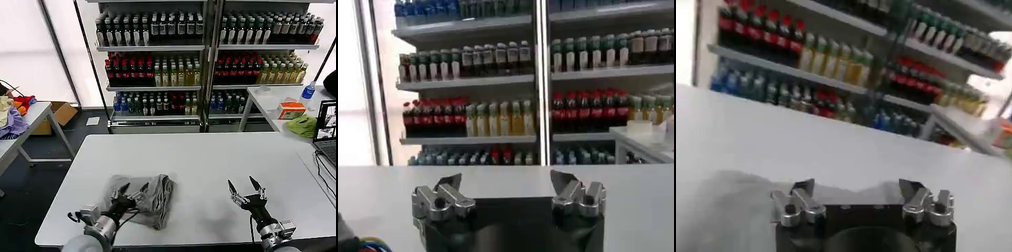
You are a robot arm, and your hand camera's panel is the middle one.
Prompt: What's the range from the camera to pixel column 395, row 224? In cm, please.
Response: 37.1 centimetres

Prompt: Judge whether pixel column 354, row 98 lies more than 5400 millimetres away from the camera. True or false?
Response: False

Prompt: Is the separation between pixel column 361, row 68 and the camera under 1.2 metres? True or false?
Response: False

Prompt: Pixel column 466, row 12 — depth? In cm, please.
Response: 142.1 centimetres

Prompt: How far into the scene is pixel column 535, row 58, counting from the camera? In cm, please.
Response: 118.8 centimetres

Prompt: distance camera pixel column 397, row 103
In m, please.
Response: 2.136 metres

